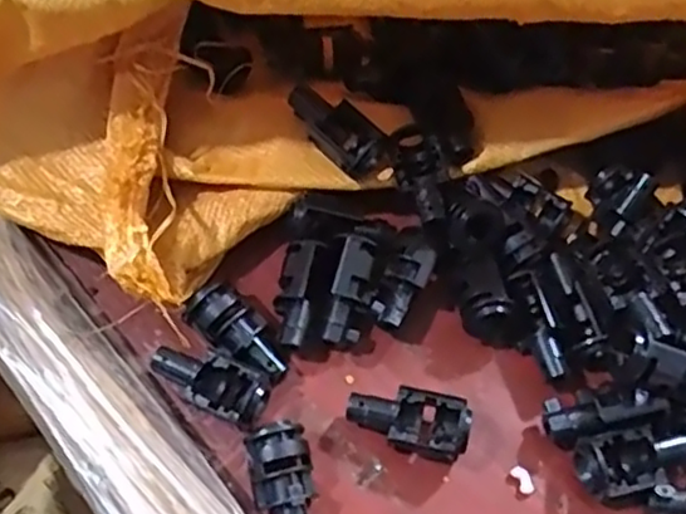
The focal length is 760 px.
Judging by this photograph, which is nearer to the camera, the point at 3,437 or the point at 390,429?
the point at 390,429

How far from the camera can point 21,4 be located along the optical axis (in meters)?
0.314

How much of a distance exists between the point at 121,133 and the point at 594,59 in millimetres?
247

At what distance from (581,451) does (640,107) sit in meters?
0.176

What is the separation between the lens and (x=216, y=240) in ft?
1.197

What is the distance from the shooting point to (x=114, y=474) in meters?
0.318

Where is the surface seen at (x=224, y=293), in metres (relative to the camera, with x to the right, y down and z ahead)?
(-0.055, 0.017, 0.352)

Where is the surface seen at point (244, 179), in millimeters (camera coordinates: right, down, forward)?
(-49, -39, 377)

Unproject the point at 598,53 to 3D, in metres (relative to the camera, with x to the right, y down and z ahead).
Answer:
(0.135, -0.108, 0.402)

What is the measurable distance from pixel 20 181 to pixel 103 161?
0.130 feet

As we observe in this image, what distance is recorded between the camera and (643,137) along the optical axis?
1.312 feet

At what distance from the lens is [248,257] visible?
0.383m

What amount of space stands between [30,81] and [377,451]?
0.238 m

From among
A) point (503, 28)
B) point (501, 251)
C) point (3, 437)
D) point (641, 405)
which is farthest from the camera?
point (3, 437)

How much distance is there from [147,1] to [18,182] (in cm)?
11.7

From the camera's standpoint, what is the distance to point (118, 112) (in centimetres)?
37.0

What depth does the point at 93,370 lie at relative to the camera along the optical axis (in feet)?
1.110

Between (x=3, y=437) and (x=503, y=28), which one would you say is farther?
(x=3, y=437)

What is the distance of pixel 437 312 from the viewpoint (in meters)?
0.375

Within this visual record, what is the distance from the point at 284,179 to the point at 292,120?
3.6 cm

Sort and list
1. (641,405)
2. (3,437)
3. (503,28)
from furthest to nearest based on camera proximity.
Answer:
(3,437) > (503,28) > (641,405)

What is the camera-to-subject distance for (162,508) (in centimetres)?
31.1

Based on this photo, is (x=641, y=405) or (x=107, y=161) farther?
(x=107, y=161)
